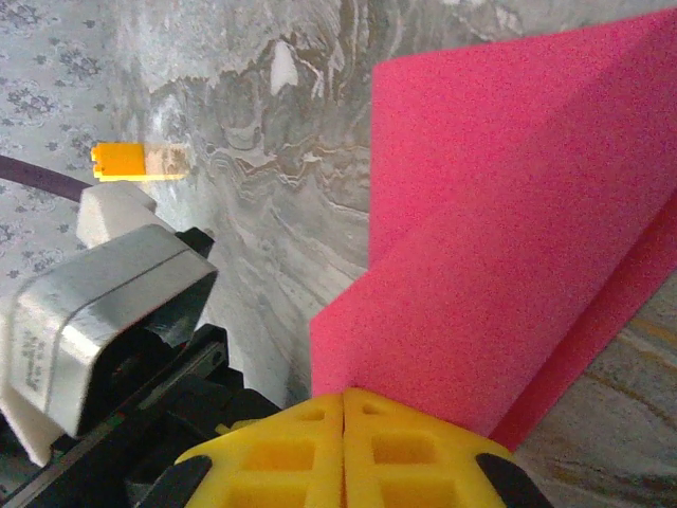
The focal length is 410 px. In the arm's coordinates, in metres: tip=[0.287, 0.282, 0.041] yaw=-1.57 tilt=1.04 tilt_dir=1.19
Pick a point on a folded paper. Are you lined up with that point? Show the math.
Folded paper: pixel (508, 243)
Going straight down, the gripper lands at: (425, 384)
Error right in the picture ≈ 0.037 m
Error up in the picture ≈ 0.040 m
Picture right, in the arm's axes = (cos(yaw), sin(yaw)) = (cos(-1.57), sin(-1.57)) = (0.001, -1.000)
Picture up, in the arm's axes = (-sin(yaw), cos(yaw)) = (1.000, 0.001)
Move = error right · picture right + error up · picture up = 0.037 · (0.001, -1.000) + 0.040 · (1.000, 0.001) = (0.040, -0.037) m
Goal = tip + move = (0.287, 0.282) + (0.040, -0.037) = (0.327, 0.245) m
Length of the move = √(0.040² + (-0.037)²) = 0.054 m
Lined up (within 0.02 m)? 0.054 ≥ 0.02, so no
